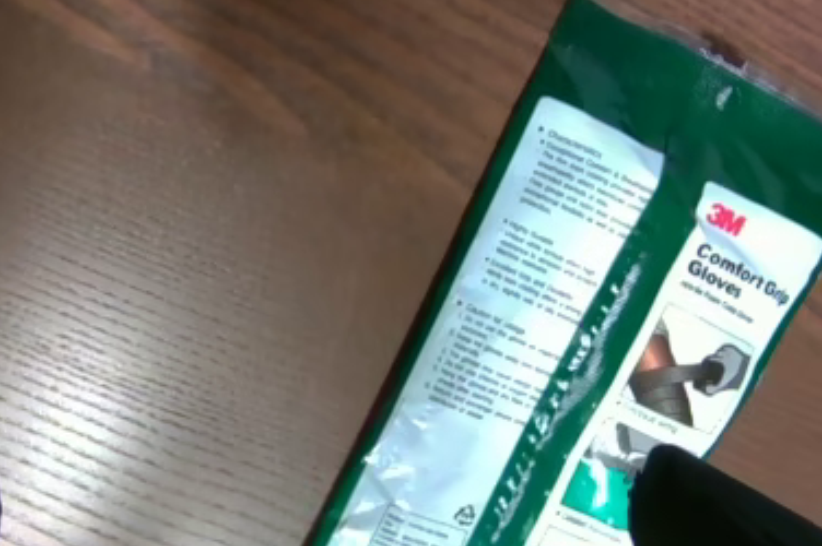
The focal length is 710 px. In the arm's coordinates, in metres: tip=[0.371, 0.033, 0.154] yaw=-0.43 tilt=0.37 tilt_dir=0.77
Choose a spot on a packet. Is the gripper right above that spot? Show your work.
Packet: pixel (670, 191)
Spot straight below the gripper: (242, 277)
Offset right in the image ≈ 0.155 m
Offset up in the image ≈ 0.033 m
Image right, in the arm's axes = (cos(yaw), sin(yaw)) = (cos(-0.43), sin(-0.43)) = (0.909, -0.417)
Image up, in the arm's axes = (-sin(yaw), cos(yaw)) = (0.417, 0.909)
Move = offset right × image right + offset up × image up = 0.155 × (0.909, -0.417) + 0.033 × (0.417, 0.909) = (0.155, -0.035) m
Goal = tip + move = (0.371, 0.033) + (0.155, -0.035) = (0.526, -0.002) m
Length of the move = √(0.155² + (-0.035)²) = 0.159 m
Lined up (within 0.02 m)? 0.159 ≥ 0.02, so no
